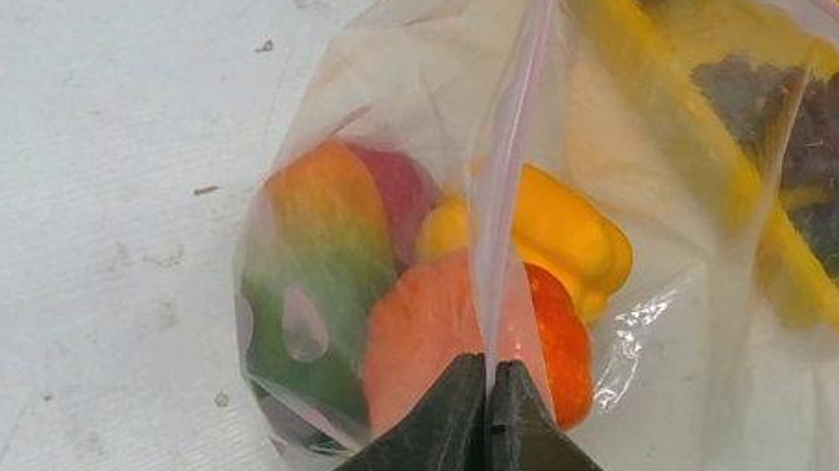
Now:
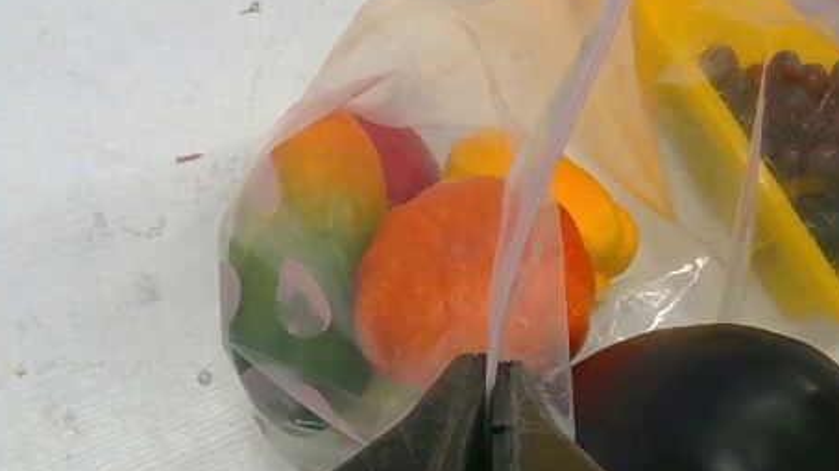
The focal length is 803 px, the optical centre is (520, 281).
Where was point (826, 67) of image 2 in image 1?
[821, 88]
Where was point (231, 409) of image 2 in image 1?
[247, 429]
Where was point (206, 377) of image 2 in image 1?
[222, 399]
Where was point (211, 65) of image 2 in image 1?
[227, 102]
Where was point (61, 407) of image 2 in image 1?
[86, 429]
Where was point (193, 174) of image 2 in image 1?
[210, 205]
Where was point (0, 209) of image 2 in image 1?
[29, 242]
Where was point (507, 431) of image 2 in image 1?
on the gripper
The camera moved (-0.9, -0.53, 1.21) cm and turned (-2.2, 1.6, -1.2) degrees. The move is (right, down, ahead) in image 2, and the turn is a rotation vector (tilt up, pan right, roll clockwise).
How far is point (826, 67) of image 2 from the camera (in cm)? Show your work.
In image 1: (821, 88)
Lens distortion: small
Without the rotation = (821, 88) rotated by (2.2, -1.6, 1.2) degrees = (803, 63)
Shift in x = 803 - 826 = -23 px
Pixels from centre = 803 - 520 = 283 px
Depth = (focal length * move right - pixels from centre * move ahead) / shift = (803 * (-0.9) - 283 * 1.21) / (-23) = (-722.7 - 342.43) / (-23) = -1065.13 / (-23) = 46.3 cm
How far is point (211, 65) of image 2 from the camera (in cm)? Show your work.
In image 1: (227, 102)
Lens distortion: small
Without the rotation = (227, 102) rotated by (2.2, -1.6, 1.2) degrees = (203, 61)
Shift in x = 203 - 211 = -8 px, too small to triangulate
Depth by eye: about 41.1 cm
